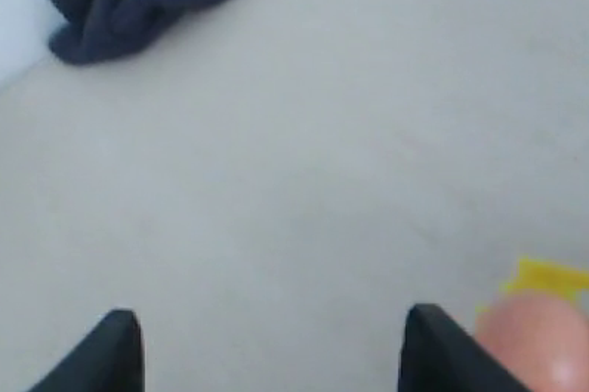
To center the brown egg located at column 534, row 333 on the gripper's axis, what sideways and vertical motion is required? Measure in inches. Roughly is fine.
It's 3 inches to the right and 2 inches down.
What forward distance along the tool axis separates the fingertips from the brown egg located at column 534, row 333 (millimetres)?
81 millimetres along the approach axis.
